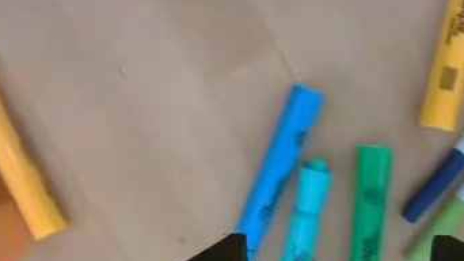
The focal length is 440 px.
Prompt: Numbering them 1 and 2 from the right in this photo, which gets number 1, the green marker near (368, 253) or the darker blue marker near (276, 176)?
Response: the green marker

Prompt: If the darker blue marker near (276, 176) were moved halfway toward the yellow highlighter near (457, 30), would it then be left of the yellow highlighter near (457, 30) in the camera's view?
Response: yes

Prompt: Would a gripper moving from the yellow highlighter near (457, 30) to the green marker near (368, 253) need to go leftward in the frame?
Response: yes

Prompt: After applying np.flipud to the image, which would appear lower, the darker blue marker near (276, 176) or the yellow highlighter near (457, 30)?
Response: the yellow highlighter

